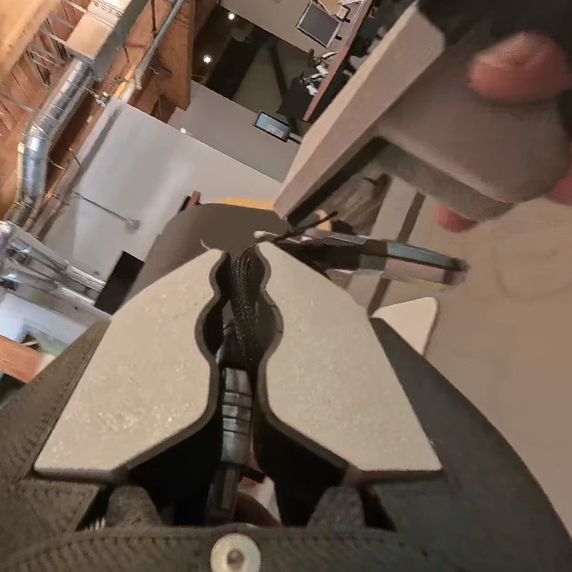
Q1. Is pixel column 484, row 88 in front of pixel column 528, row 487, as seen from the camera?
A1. nope

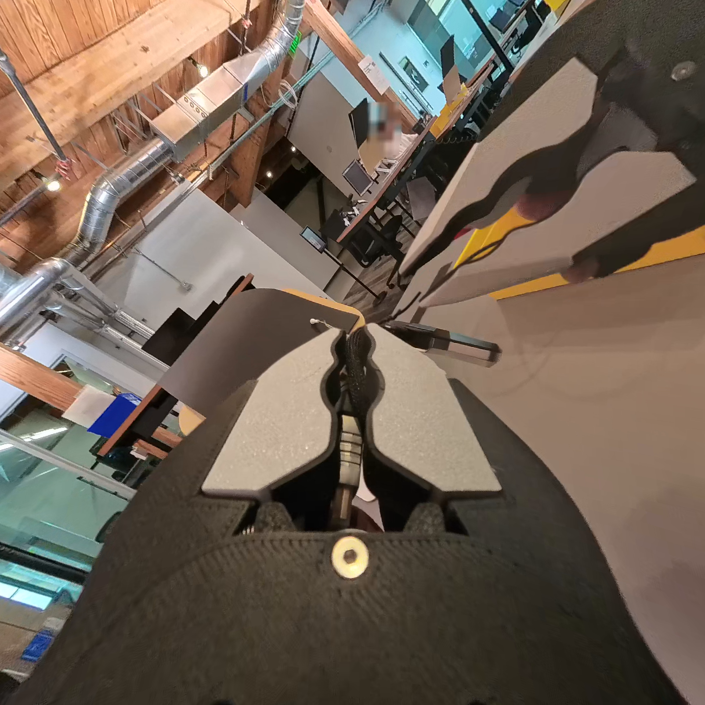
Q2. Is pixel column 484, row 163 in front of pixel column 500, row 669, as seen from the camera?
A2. nope

